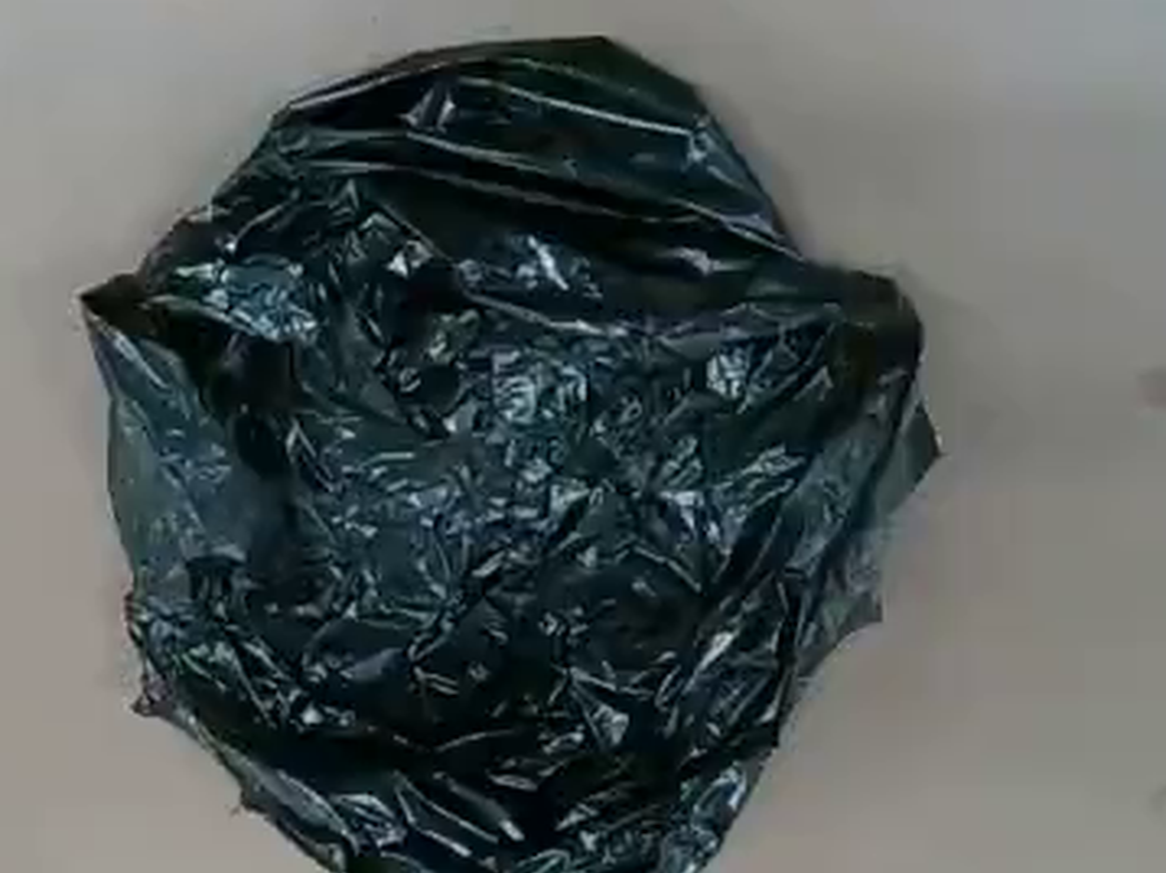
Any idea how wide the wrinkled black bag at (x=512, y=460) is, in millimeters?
Approx. 323mm
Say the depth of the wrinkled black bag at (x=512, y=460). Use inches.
Approx. 21.4in
